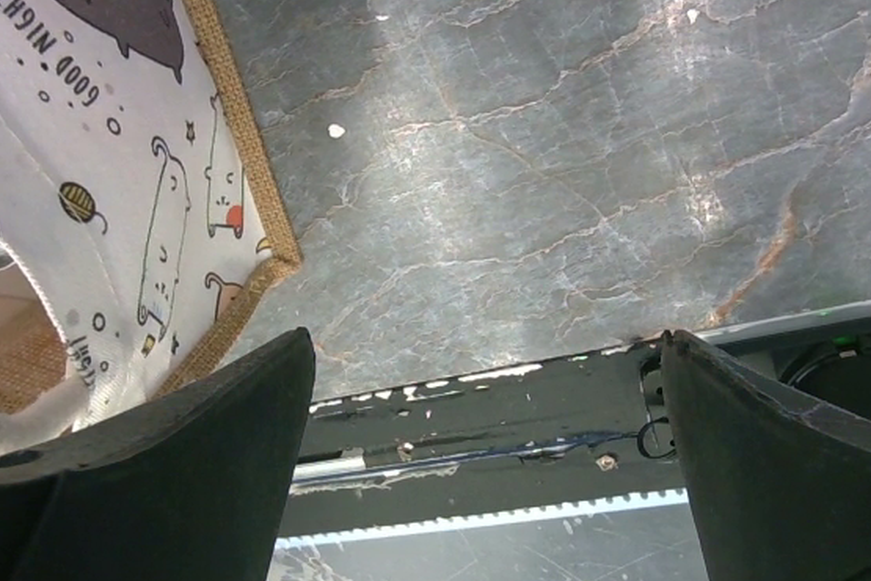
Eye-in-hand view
The tan printed canvas bag at (85,138) sits on which side of the fingers, left or right?
(A) right
(B) left
B
How far must I push the gripper forward so the fingertips line up with the tan printed canvas bag at (85,138)?
(A) 28.8 cm
(B) 6.7 cm
(C) 13.8 cm
(D) 3.2 cm
B
